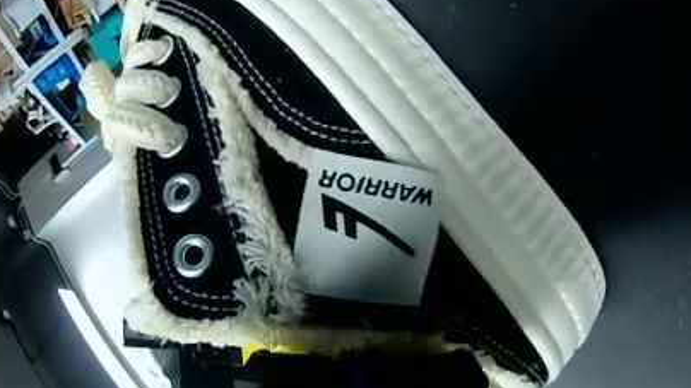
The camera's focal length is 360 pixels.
The white label measures 31 mm across.
In the real scene, the shoe seen at (272, 70) and the white label seen at (368, 228) are separated by 50 mm, point to point.
